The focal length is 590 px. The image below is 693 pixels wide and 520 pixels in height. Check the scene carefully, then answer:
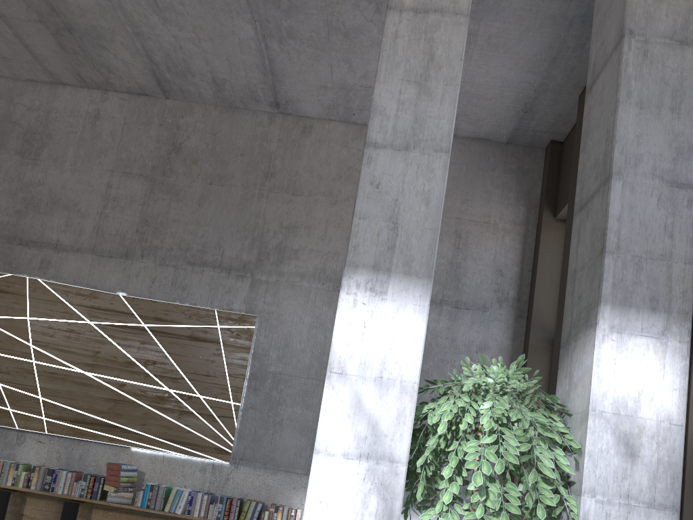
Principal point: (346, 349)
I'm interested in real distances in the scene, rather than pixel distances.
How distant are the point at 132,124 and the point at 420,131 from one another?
4873 mm

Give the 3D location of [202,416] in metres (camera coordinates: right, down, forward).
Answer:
(-1.45, 0.67, 5.97)

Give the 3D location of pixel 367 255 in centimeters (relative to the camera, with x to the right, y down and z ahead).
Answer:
(10, -43, 269)

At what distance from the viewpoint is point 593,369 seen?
2.58m

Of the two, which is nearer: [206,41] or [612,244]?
[612,244]

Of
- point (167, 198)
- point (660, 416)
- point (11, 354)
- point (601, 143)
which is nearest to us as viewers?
point (660, 416)

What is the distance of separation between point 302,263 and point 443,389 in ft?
12.4

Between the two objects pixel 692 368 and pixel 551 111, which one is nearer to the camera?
pixel 692 368

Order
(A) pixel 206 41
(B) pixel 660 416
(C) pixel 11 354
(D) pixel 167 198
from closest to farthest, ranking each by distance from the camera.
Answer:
(B) pixel 660 416, (A) pixel 206 41, (C) pixel 11 354, (D) pixel 167 198

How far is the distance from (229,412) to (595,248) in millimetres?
4116

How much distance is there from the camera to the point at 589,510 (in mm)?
2479

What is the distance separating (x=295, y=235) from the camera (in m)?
6.30

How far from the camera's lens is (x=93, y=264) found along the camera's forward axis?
20.7 feet

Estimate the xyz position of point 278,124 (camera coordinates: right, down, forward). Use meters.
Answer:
(-0.75, -2.46, 6.52)

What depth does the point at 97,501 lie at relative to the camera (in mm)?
5587

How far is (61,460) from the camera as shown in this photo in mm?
5960

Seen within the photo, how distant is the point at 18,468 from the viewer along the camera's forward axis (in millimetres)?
5678

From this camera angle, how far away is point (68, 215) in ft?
21.0

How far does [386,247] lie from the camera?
2699 mm

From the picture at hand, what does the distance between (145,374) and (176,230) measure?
1.57 meters

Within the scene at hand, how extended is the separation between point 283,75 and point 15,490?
4.84 m

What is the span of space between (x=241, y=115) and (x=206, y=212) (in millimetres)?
1179

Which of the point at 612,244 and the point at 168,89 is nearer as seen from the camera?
the point at 612,244
